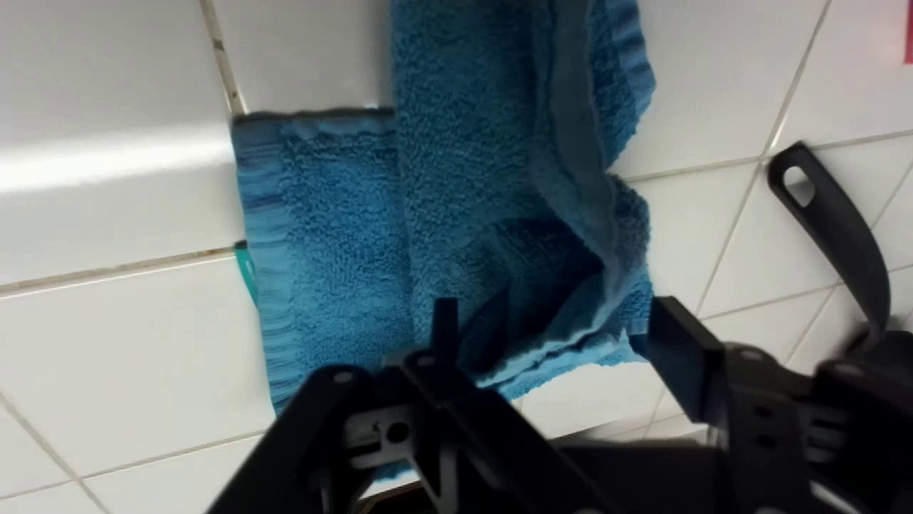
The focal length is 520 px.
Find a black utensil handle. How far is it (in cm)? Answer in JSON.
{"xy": [837, 232], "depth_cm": 26.1}
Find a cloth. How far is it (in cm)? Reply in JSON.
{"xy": [332, 249], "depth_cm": 19.5}
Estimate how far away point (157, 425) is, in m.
0.24
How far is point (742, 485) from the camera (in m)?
0.07
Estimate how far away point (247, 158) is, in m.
0.17
